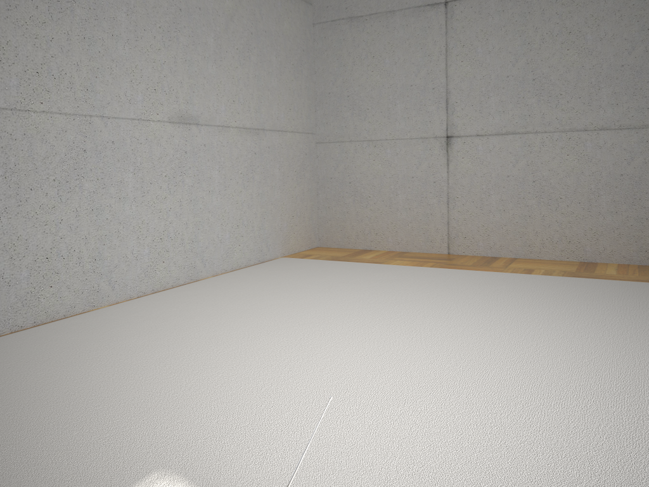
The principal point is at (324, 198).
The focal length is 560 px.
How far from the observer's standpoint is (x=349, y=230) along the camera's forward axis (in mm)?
5715

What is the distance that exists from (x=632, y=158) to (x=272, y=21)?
3.27m

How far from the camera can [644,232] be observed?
4455 millimetres

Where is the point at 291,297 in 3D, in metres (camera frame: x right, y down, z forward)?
(-0.22, 0.64, 3.64)

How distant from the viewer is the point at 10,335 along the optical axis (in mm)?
2941

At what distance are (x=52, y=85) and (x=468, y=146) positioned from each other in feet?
11.2

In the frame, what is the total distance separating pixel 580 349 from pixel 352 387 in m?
1.11

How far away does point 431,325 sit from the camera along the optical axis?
294 cm

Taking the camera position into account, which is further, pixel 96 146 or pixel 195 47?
pixel 195 47

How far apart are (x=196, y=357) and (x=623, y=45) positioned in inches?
158

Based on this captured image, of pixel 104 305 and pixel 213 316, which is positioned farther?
pixel 104 305

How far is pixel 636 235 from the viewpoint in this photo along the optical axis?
4.48 metres

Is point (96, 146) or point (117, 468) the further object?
point (96, 146)

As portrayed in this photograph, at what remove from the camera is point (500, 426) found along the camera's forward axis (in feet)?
5.90

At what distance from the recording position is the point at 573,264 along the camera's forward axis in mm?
4560

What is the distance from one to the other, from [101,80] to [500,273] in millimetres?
3118

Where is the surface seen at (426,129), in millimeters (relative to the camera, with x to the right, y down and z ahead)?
(961, -647, 5261)

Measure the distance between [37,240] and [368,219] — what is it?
127 inches

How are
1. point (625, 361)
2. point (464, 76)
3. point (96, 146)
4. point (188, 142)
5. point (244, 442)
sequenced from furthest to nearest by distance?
point (464, 76)
point (188, 142)
point (96, 146)
point (625, 361)
point (244, 442)

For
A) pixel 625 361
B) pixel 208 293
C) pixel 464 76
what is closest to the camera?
pixel 625 361

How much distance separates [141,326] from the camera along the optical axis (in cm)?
304

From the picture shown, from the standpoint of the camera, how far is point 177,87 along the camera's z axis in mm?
4062

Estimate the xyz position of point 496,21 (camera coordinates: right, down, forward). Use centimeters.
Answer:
(150, -154, 490)
